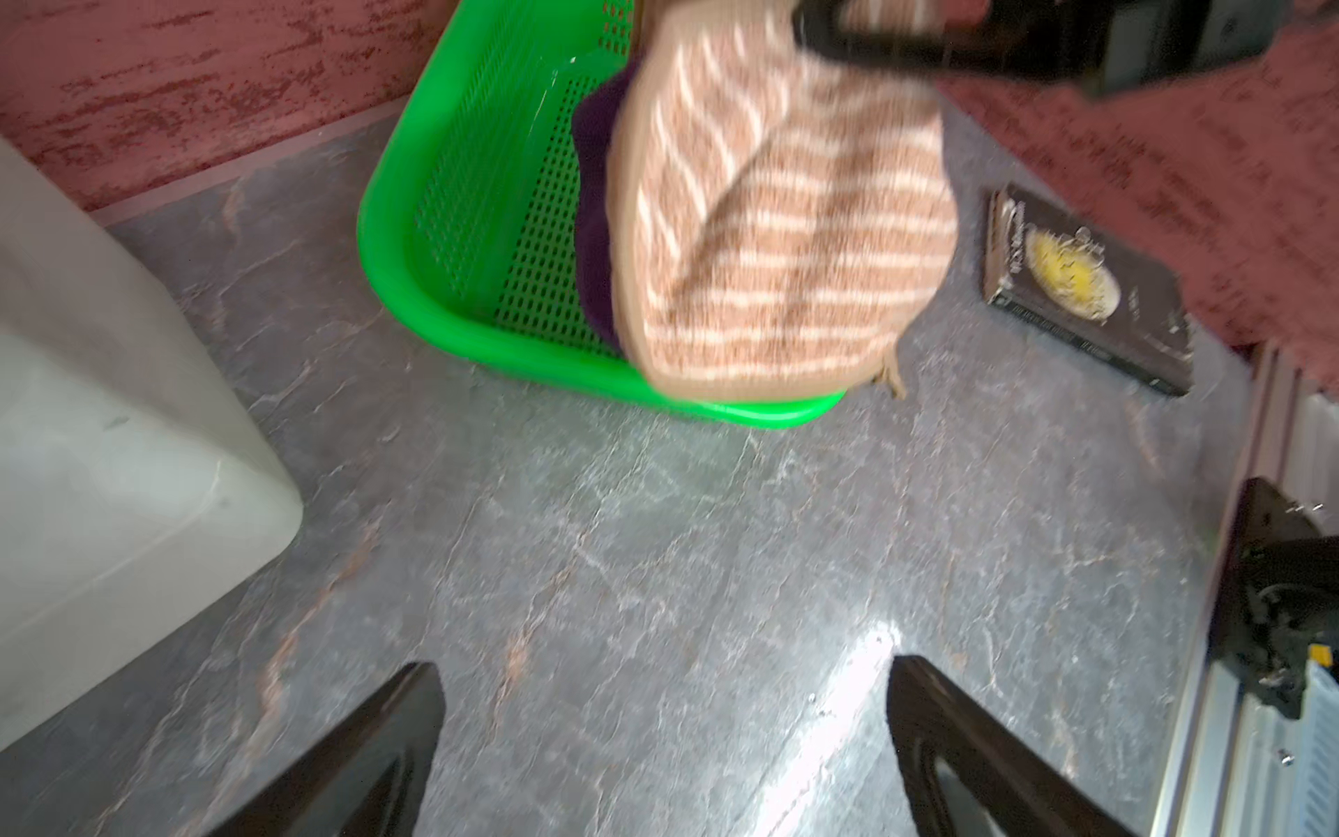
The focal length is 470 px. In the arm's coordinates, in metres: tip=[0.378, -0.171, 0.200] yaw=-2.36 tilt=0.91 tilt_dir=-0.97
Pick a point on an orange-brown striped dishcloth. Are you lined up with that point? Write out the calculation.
Orange-brown striped dishcloth: pixel (778, 201)
Going straight down, the gripper lands at: (589, 654)
Error right in the image ~ 0.042 m
Error up in the image ~ 0.137 m
Image right, in the arm's axes = (cos(yaw), sin(yaw)) = (cos(-2.36), sin(-2.36)) = (-0.710, -0.704)
Image up, in the arm's axes = (-sin(yaw), cos(yaw)) = (0.704, -0.710)
Move = error right * image right + error up * image up = 0.042 * (-0.710, -0.704) + 0.137 * (0.704, -0.710) = (0.067, -0.127) m
New position = tip + move = (0.378, -0.171) + (0.067, -0.127) = (0.445, -0.298) m
Length of the move = sqrt(0.067**2 + (-0.127)**2) = 0.144 m
Lined up (within 0.02 m)? 0.144 >= 0.02, so no
